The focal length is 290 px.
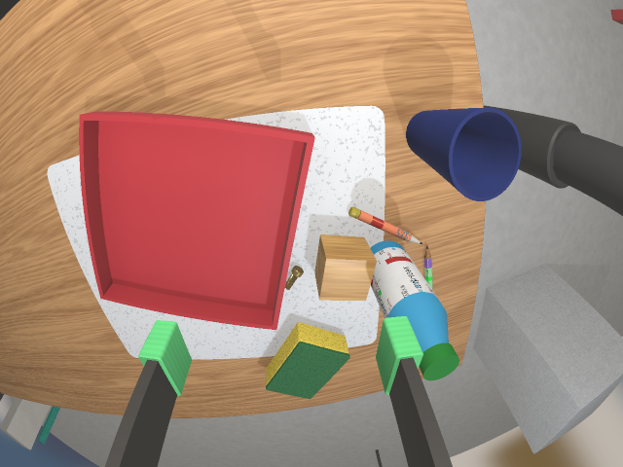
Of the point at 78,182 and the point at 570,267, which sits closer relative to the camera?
the point at 78,182

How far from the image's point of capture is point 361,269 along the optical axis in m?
0.264

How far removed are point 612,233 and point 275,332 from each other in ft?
8.602

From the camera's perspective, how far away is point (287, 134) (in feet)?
0.725

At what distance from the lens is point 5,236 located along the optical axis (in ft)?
0.838

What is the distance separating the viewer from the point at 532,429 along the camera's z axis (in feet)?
3.008

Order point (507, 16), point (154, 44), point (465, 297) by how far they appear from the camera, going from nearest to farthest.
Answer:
point (154, 44)
point (465, 297)
point (507, 16)

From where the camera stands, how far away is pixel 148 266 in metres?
0.294

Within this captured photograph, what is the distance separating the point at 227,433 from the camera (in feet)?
6.235

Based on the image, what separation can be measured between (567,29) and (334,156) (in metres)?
1.638

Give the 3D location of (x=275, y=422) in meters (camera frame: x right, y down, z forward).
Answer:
(-0.266, 1.420, 1.831)

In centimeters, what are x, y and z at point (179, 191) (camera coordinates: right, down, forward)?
(-12.9, -4.1, 26.0)

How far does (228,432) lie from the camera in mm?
1891

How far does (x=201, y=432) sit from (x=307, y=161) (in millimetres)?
2566

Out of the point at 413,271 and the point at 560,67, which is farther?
the point at 560,67

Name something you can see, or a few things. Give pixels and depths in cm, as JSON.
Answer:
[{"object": "bottle", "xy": [415, 303], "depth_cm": 21.6}, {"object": "pencil", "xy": [428, 268], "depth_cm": 32.1}, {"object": "sponge", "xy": [306, 361], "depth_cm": 32.9}, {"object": "tray", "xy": [192, 212], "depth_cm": 27.1}, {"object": "bolt", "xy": [293, 276], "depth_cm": 30.7}, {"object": "block", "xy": [344, 268], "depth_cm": 26.1}]

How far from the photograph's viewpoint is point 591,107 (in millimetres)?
943

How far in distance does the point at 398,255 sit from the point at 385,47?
20.2cm
